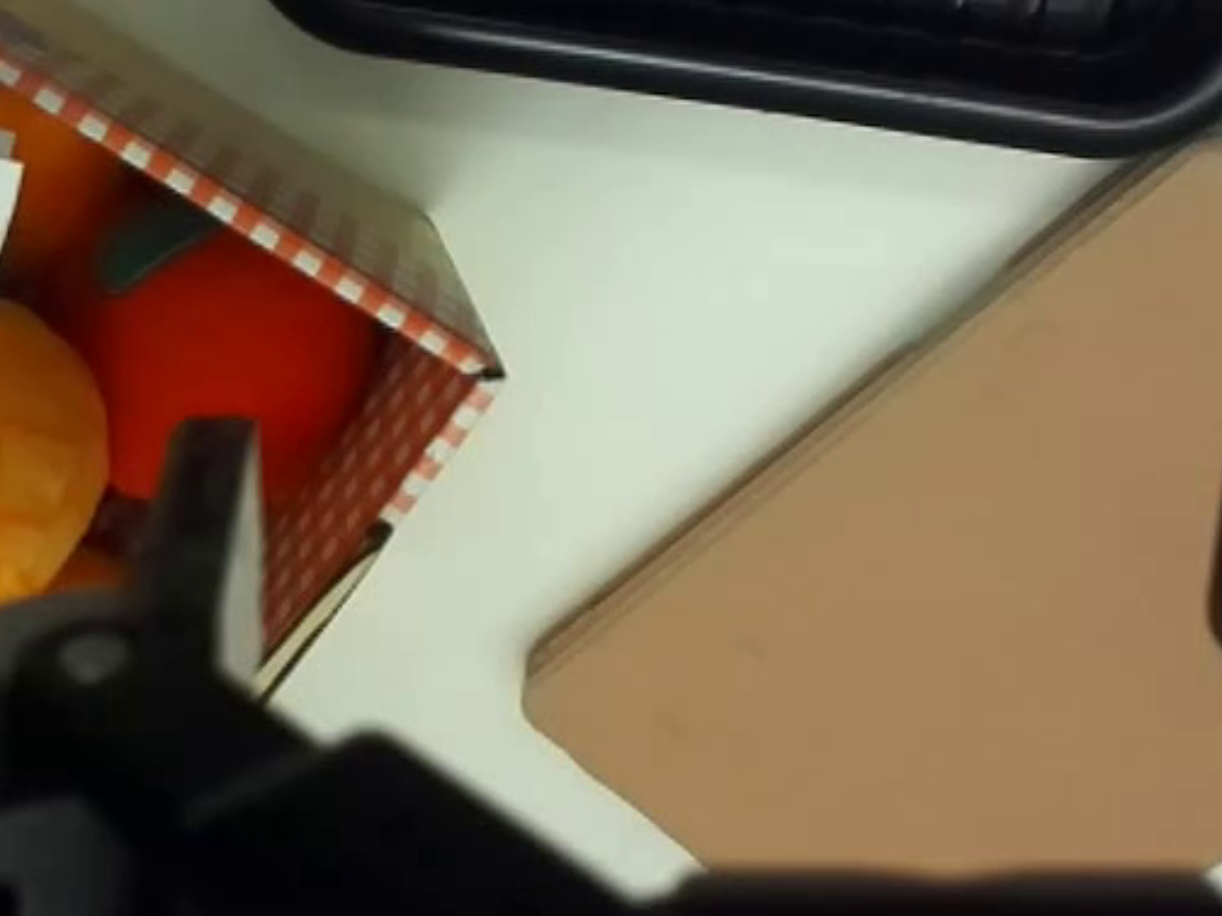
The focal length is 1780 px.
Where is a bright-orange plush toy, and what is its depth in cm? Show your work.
Location: (200, 326)
Edges: (48, 283), (323, 453)
Size in pixels = √((323 - 48)² + (453 - 283)²) = 323 px
True size ≈ 7.6 cm
Depth = focal length × true size / size in pixels = 1780 × 7.6 / 323 = 41.9 cm
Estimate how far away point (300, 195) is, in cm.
41.2
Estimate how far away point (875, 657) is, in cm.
49.9
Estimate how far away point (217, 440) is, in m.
0.149
